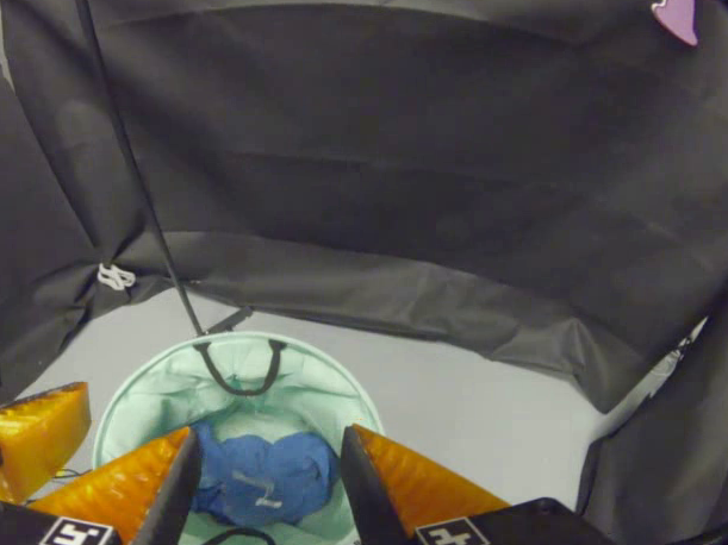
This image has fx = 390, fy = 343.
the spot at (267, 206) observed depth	31.3 in
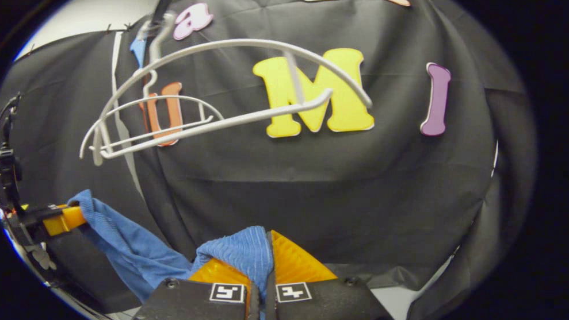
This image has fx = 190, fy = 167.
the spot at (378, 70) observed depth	18.0 in
